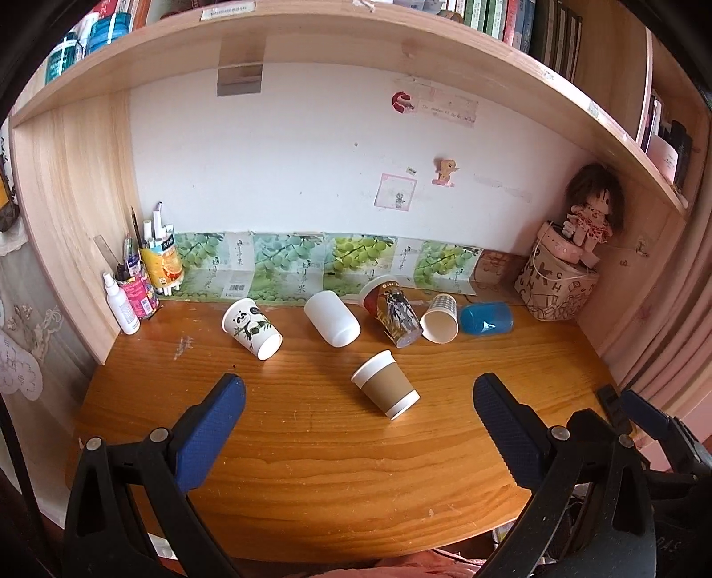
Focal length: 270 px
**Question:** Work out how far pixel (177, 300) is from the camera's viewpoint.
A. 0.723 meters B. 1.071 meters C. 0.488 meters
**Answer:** C

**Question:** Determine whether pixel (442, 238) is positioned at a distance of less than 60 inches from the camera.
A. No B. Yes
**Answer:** B

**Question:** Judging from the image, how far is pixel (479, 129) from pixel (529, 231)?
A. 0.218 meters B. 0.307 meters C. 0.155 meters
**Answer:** B

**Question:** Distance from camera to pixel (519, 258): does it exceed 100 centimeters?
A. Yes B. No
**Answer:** B

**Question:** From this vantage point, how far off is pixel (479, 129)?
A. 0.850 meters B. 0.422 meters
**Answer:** B

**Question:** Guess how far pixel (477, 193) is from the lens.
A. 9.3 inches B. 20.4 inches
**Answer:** B

